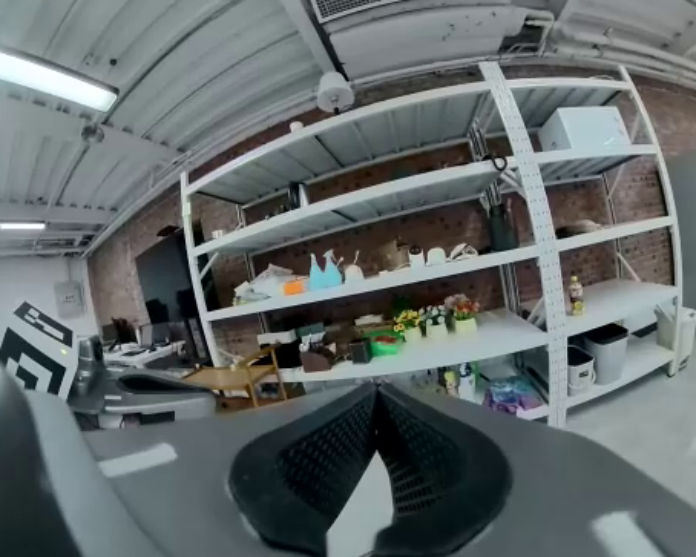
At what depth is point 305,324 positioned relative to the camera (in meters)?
1.855

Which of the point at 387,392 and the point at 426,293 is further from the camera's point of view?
the point at 426,293

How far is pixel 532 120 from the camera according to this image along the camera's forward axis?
3.503ft

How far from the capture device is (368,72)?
139.8 centimetres

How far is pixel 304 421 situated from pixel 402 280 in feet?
3.080

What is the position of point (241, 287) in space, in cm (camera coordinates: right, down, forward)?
(-72.5, 6.1, 153.7)

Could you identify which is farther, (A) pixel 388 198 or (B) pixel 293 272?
(B) pixel 293 272

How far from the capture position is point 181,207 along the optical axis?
228.4 cm

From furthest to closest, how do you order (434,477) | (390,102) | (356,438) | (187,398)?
(390,102), (187,398), (356,438), (434,477)

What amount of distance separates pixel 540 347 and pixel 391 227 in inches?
50.69

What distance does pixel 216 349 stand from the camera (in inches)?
55.24

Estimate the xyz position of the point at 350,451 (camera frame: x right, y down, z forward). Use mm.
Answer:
(-1, 78, 90)

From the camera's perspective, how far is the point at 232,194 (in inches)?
64.27

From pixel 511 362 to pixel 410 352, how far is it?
886 mm

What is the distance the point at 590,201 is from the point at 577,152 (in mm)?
851

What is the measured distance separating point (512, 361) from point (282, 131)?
2.578m

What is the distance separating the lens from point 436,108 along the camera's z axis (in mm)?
985

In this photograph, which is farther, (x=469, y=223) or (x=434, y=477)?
(x=469, y=223)

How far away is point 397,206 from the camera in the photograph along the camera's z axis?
4.368 feet

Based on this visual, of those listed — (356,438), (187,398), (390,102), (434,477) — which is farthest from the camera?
(390,102)

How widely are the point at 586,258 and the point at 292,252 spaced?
2.283 metres

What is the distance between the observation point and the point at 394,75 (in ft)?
4.456

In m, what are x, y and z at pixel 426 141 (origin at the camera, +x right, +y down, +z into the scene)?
(0.512, -0.934, 1.381)
